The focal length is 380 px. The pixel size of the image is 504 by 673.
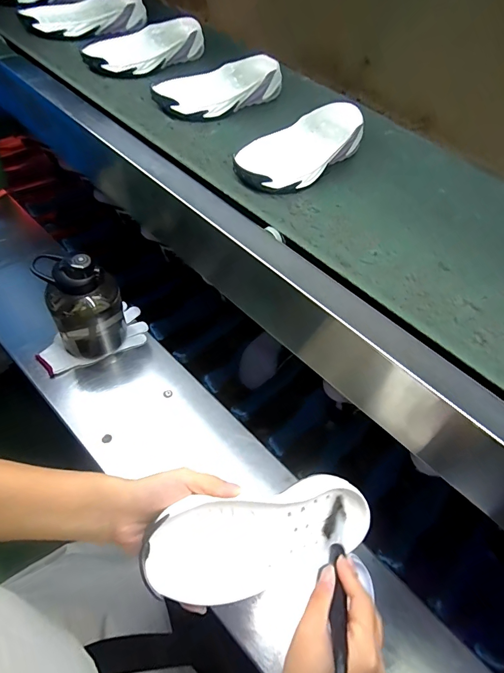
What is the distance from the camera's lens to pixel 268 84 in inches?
20.88

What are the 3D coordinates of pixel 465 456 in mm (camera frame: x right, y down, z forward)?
(393, 222, 701)

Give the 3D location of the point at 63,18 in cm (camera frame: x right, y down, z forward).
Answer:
(-24.0, -40.4, 48.5)

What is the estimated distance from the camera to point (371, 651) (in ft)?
0.873

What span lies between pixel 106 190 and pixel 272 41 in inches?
28.23

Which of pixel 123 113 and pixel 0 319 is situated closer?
pixel 123 113

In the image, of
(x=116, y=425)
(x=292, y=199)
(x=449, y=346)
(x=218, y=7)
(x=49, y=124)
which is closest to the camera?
(x=218, y=7)

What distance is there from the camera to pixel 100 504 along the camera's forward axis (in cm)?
31.2

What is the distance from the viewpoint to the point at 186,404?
68.2cm

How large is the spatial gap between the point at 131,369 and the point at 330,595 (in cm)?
50.5

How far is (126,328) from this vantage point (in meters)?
0.724

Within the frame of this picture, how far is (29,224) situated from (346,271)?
2.361ft

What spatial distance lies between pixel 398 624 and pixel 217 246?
68.4 cm

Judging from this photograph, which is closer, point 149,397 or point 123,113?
point 123,113

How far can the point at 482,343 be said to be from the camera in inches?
14.23

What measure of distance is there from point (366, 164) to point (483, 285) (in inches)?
8.57

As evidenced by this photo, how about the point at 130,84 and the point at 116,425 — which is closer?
the point at 130,84

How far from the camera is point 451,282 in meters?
0.406

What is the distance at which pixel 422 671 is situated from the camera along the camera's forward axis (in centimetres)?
51.5

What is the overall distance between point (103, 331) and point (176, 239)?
235 millimetres

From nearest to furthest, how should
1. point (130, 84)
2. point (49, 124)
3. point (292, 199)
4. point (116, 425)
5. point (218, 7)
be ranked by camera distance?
point (218, 7)
point (292, 199)
point (130, 84)
point (49, 124)
point (116, 425)

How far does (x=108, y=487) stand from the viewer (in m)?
0.317

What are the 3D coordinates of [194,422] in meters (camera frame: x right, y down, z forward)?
(-0.101, 0.151, 0.668)
